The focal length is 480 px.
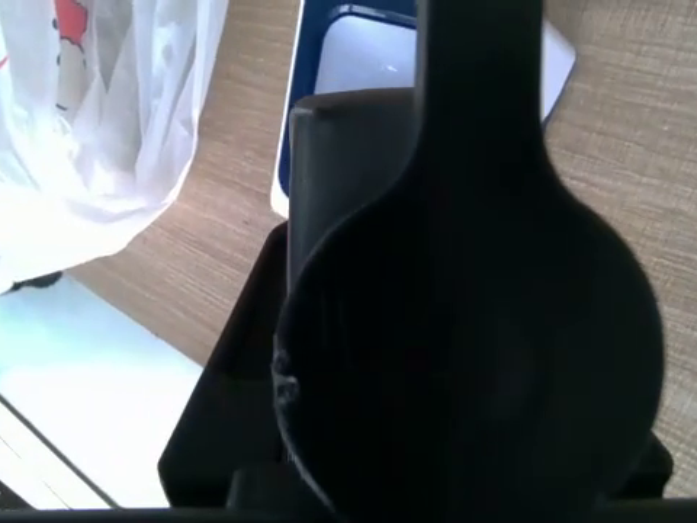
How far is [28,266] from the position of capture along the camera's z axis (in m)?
0.281

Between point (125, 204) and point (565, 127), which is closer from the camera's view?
point (565, 127)

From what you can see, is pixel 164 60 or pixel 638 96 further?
pixel 164 60

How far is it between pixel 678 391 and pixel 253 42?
277mm

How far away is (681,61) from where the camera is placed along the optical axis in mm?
178

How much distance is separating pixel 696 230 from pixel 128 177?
0.319m

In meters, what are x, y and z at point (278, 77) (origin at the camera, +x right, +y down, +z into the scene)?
(-0.041, -0.107, 0.277)

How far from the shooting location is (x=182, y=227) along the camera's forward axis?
1.095 ft

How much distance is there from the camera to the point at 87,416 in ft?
5.849

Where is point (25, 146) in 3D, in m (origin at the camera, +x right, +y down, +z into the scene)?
(-0.213, -0.077, 0.308)

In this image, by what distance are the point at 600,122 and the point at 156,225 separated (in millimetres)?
289

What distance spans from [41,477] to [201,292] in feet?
6.482

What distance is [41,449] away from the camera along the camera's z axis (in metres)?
1.888

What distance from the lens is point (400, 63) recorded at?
16.5 centimetres

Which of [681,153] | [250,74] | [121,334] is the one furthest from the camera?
[121,334]

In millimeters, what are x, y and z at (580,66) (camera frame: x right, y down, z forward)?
(95, -80, 196)

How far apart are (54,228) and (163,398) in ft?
4.613

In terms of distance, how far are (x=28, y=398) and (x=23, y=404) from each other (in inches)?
2.27

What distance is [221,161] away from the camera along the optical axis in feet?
1.005

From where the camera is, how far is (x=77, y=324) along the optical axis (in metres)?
1.770

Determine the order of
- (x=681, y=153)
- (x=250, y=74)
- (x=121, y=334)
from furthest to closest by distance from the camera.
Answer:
(x=121, y=334) > (x=250, y=74) > (x=681, y=153)

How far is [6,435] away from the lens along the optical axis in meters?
1.917

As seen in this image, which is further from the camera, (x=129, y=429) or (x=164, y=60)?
(x=129, y=429)
